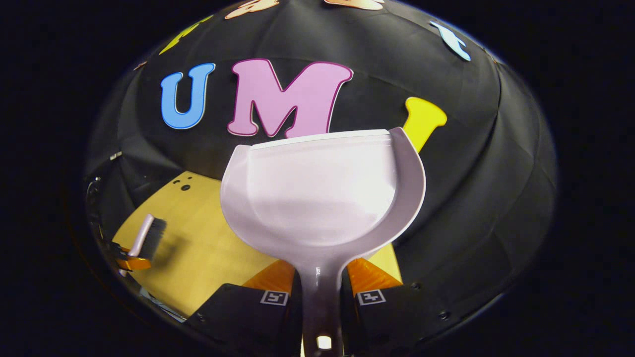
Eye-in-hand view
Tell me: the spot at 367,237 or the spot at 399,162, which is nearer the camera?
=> The spot at 367,237.
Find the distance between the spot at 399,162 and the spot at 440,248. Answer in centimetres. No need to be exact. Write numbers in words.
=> Seventy-five centimetres.
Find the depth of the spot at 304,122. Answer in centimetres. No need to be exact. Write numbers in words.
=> Forty-three centimetres.
